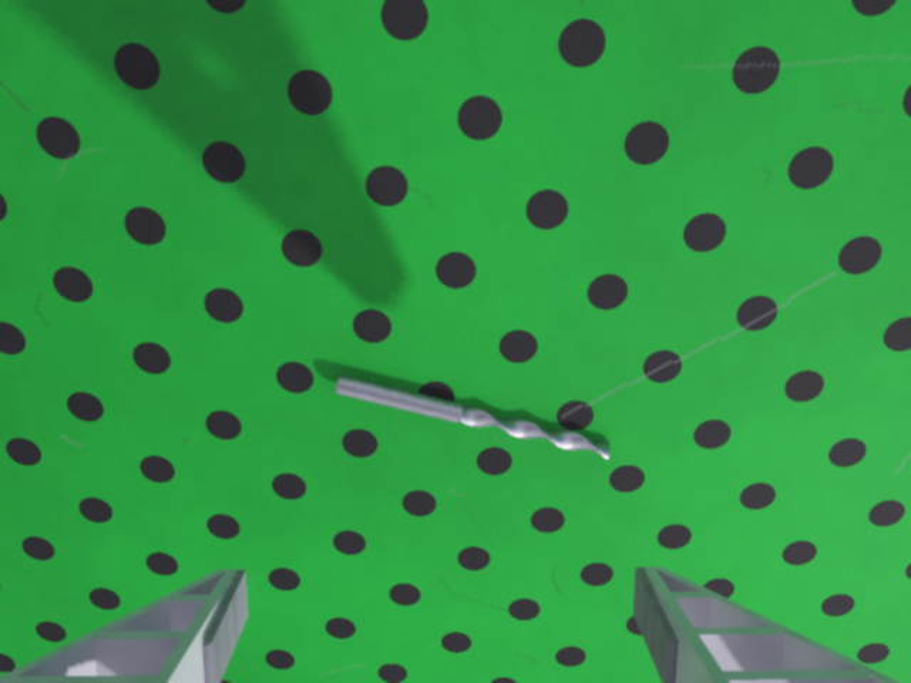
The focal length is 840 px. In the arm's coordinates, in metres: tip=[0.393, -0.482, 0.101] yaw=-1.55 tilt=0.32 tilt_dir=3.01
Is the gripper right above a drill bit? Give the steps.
Drill bit: pixel (461, 413)
Going straight down, the gripper lands at: (450, 446)
Gap right in the image ≈ 0.003 m
Gap up in the image ≈ 0.013 m
Image right, in the arm's axes = (cos(yaw), sin(yaw)) = (cos(-1.55), sin(-1.55)) = (0.021, -1.000)
Image up, in the arm's axes = (-sin(yaw), cos(yaw)) = (1.000, 0.021)
Move = gap right × image right + gap up × image up = 0.003 × (0.021, -1.000) + 0.013 × (1.000, 0.021) = (0.013, -0.003) m
Goal = tip + move = (0.393, -0.482) + (0.013, -0.003) = (0.406, -0.485) m
Distance to move = √(0.013² + (-0.003)²) = 0.013 m
Lined up (within 0.02 m)? 0.013 < 0.02, so yes
